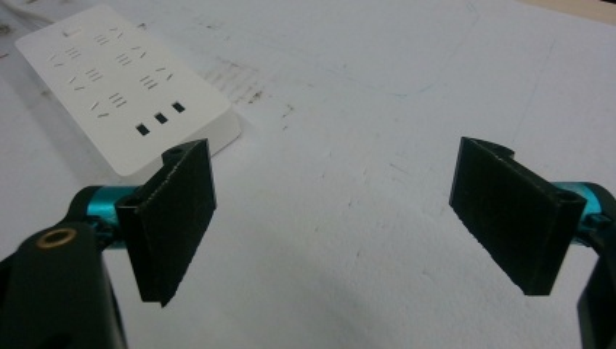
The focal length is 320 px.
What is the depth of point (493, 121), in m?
0.24
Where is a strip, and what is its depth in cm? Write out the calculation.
Position in the image: (124, 90)
Endpoints: (77, 125), (174, 55)
Apparent span = √((174 − 77)² + (125 − 55)²) = 120 px
Physical span ≈ 8.8 cm
Depth = focal length × physical span / apparent span = 320 × 8.8 / 120 = 23.5 cm
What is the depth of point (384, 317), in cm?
16.4
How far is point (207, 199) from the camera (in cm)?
10.4
